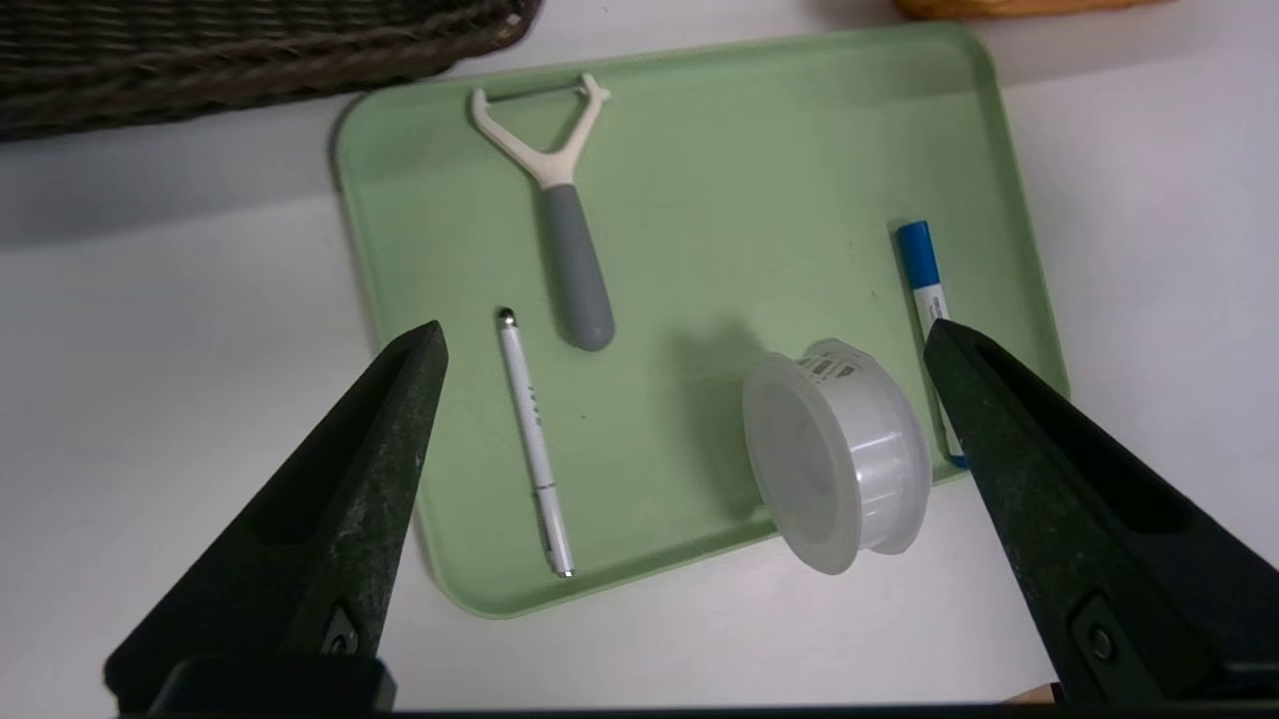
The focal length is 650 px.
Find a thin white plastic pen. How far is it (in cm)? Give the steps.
Location: (513, 348)
Opposite edges: (505, 307), (563, 577)
Span in the image = √((563 − 505)² + (577 − 307)²) = 276 px
Physical span ≈ 14.1 cm
Distance = focal length × physical span ÷ span in the image = 650 × 14.1 ÷ 276 = 33.2 cm
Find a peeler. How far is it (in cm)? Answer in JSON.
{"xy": [584, 296], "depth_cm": 32.6}
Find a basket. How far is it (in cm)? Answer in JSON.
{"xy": [113, 63], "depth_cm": 21.1}
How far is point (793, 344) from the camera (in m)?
0.367
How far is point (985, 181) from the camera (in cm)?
39.7
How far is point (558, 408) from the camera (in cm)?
33.8
